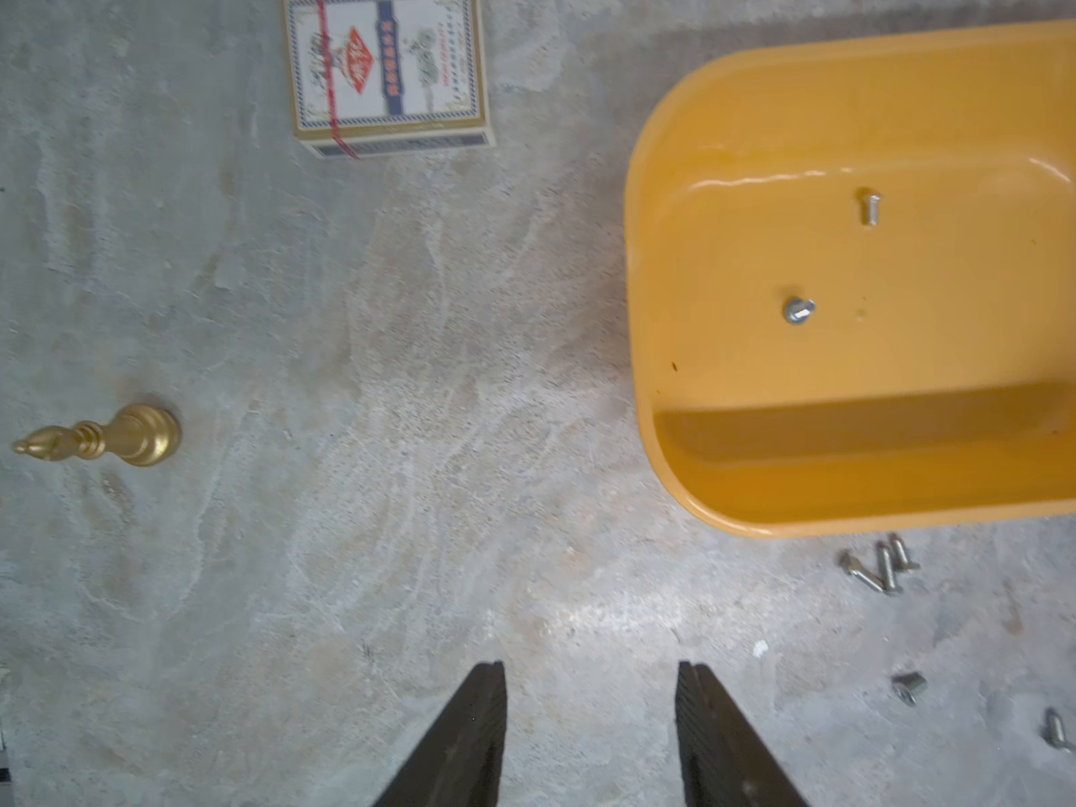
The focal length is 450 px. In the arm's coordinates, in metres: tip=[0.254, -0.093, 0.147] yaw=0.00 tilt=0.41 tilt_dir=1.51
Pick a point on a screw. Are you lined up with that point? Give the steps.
Screw: pixel (909, 684)
Where the gripper would land: (587, 512)
Error right in the picture: about 0.170 m
Error up in the picture: about -0.087 m
Picture right, in the arm's axes = (cos(yaw), sin(yaw)) = (cos(0.00), sin(0.00)) = (1.000, 0.000)
Picture up, in the arm's axes = (-sin(yaw), cos(yaw)) = (0.000, 1.000)
Move = error right * picture right + error up * picture up = 0.170 * (1.000, 0.000) + (-0.087) * (0.000, 1.000) = (0.170, -0.087) m
Target = tip + move = (0.254, -0.093) + (0.170, -0.087) = (0.424, -0.180) m
Length of the move = sqrt(0.170^2 + (-0.087)^2) = 0.191 m
Lined up (within 0.02 m)? 0.191 >= 0.02, so no
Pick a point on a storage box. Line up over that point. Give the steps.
Storage box: pixel (389, 91)
Where the gripper would land: (587, 512)
Error right in the picture: about -0.087 m
Error up in the picture: about 0.182 m
Picture right, in the arm's axes = (cos(yaw), sin(yaw)) = (cos(0.00), sin(0.00)) = (1.000, 0.000)
Picture up, in the arm's axes = (-sin(yaw), cos(yaw)) = (0.000, 1.000)
Move = error right * picture right + error up * picture up = -0.087 * (1.000, 0.000) + 0.182 * (0.000, 1.000) = (-0.087, 0.182) m
Target = tip + move = (0.254, -0.093) + (-0.087, 0.182) = (0.167, 0.089) m
Length of the move = sqrt((-0.087)^2 + 0.182^2) = 0.202 m
Lined up already (within 0.02 m)? 0.202 >= 0.02, so no
